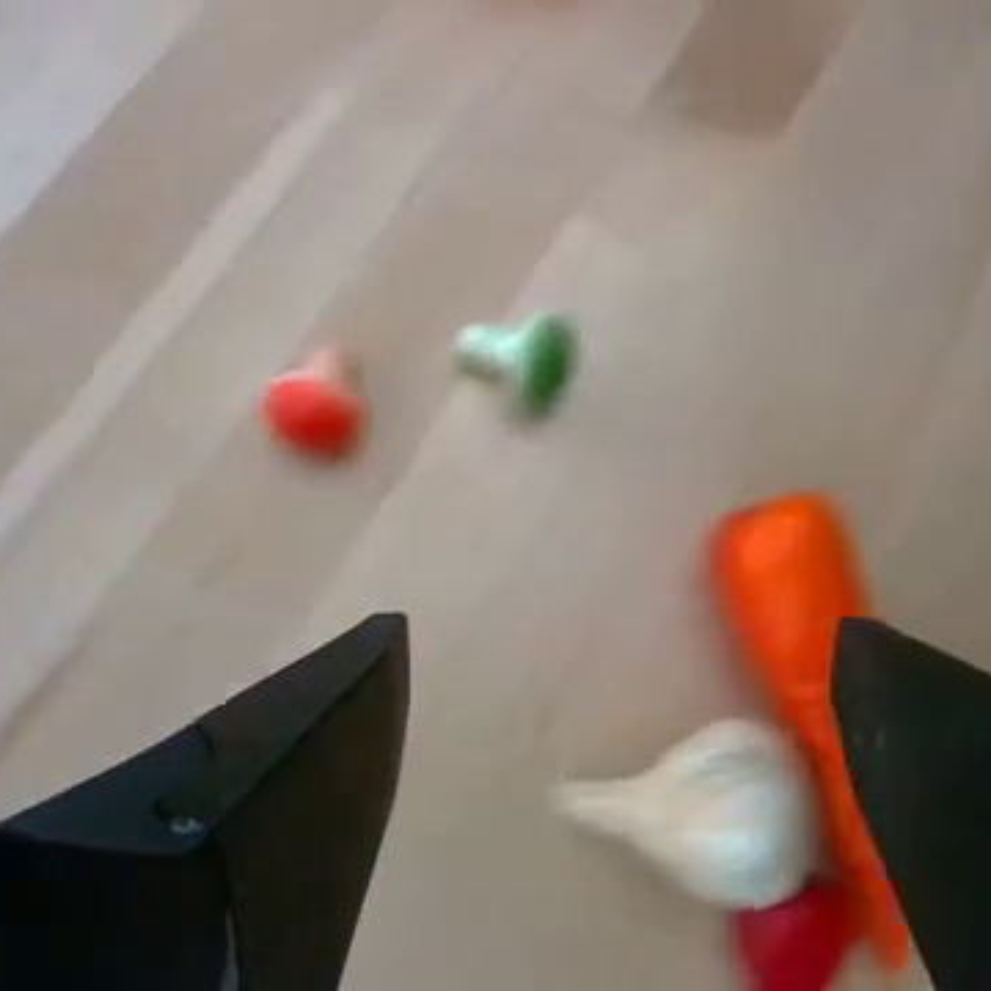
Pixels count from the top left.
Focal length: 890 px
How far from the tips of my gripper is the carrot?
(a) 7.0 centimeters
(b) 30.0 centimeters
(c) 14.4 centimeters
c
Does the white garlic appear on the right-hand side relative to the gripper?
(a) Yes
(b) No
a
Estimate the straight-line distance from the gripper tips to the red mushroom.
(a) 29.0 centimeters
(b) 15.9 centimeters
b
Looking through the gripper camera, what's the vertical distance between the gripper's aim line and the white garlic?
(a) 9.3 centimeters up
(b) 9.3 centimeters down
b
